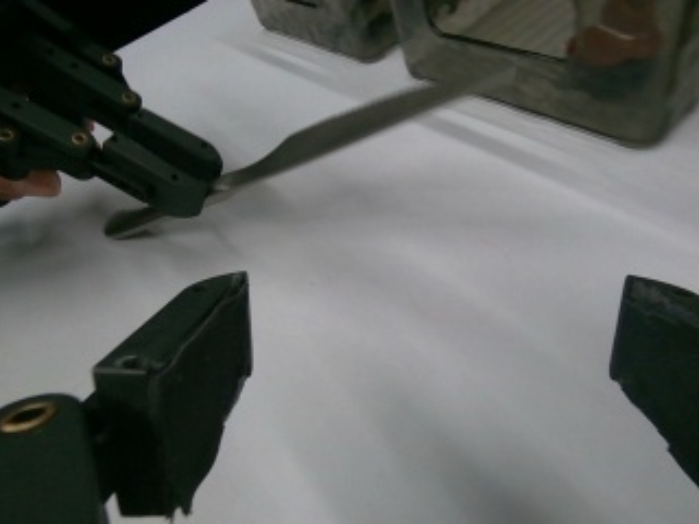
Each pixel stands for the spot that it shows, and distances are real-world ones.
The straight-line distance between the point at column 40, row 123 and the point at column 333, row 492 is 167 mm.
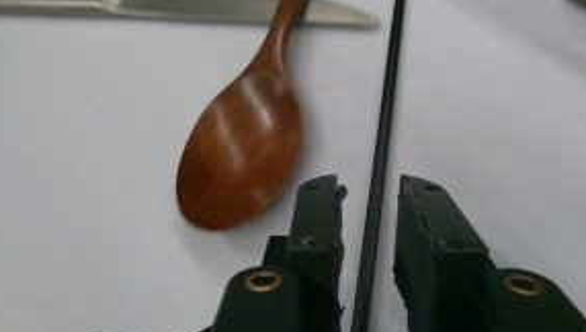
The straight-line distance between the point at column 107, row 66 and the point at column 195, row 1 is 49 mm.
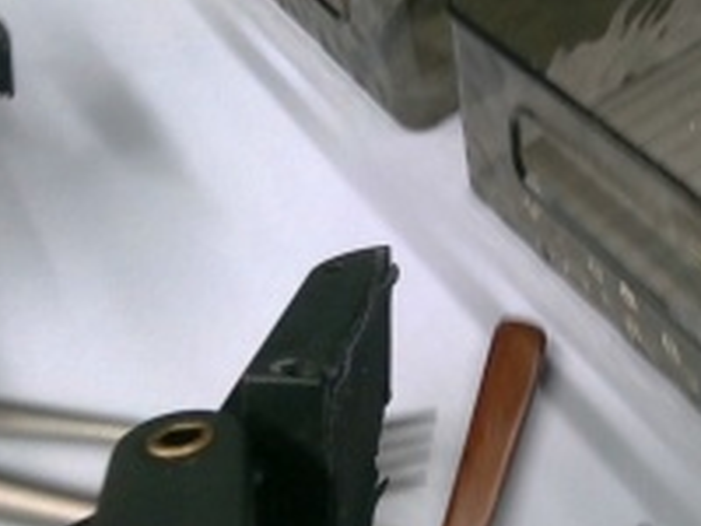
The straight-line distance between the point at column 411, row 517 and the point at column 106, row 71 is 242 mm.
